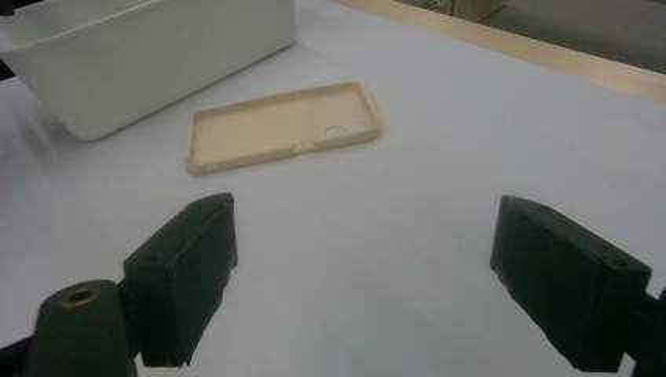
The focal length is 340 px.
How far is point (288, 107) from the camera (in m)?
0.328
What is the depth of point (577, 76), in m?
0.366
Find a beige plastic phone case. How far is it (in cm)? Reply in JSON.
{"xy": [263, 129], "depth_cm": 30.9}
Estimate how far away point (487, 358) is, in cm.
17.4
